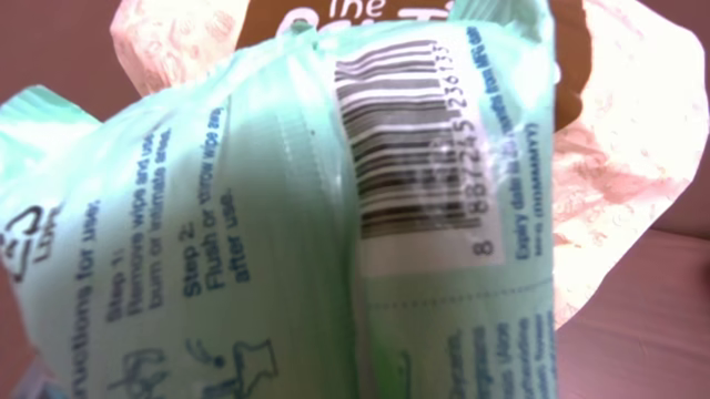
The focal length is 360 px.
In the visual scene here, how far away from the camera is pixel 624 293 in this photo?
480mm

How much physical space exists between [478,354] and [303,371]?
1.13 inches

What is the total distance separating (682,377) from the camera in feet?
1.39

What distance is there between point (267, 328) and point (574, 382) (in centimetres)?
50.7

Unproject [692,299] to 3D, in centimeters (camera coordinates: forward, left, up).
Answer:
(46.7, -44.0, -13.0)

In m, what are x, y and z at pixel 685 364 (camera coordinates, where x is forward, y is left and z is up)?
(0.430, -0.395, -0.197)

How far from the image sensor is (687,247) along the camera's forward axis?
1.649ft

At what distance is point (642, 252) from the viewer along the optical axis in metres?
0.51

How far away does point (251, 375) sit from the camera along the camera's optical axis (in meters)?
0.06

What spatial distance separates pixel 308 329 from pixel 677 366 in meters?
0.57

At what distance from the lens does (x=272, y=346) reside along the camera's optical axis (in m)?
0.06

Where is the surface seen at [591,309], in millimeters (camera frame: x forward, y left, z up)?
(474, -312, -145)

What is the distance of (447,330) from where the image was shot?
2.29 inches

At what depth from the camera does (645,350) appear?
44.2 centimetres

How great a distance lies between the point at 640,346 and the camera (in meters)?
0.45
